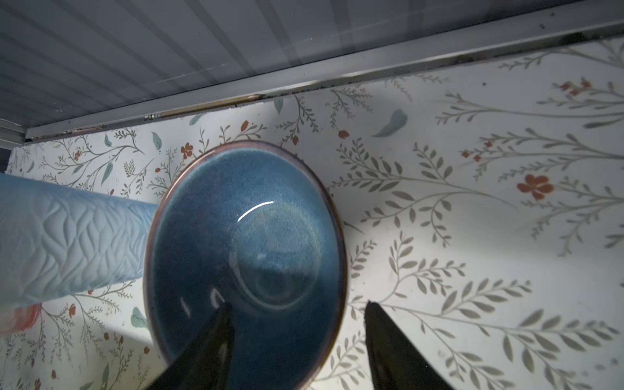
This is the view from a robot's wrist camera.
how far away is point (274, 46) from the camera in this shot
That's 0.216 m.
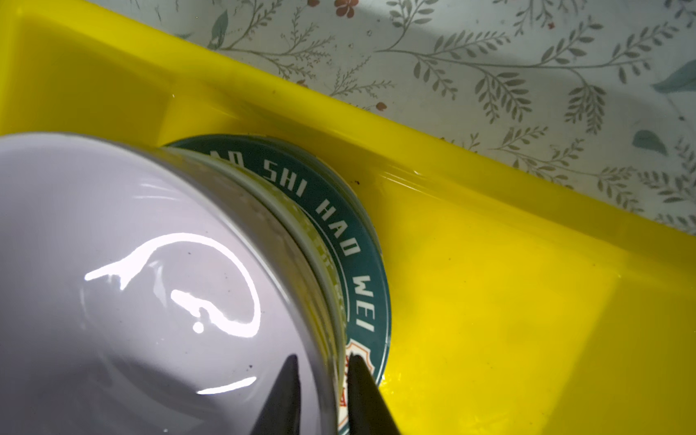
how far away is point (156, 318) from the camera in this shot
That's 0.117 m.
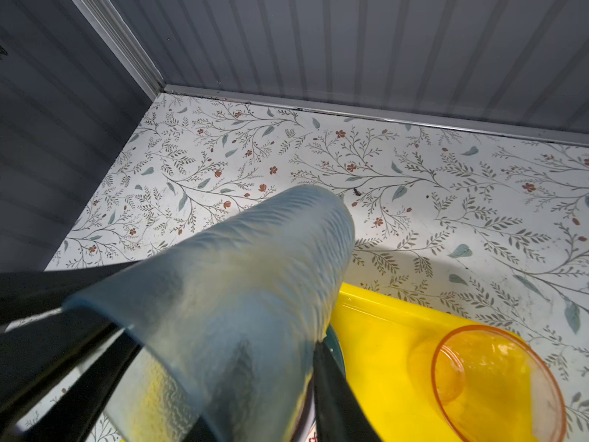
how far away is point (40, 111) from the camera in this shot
That's 0.460 m.
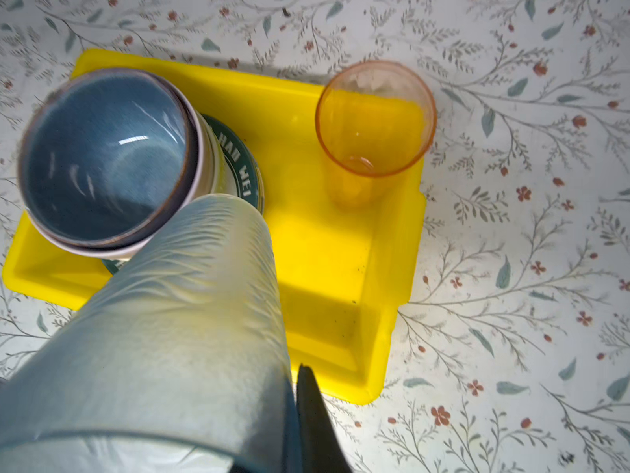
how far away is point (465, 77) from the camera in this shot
That's 0.348 m.
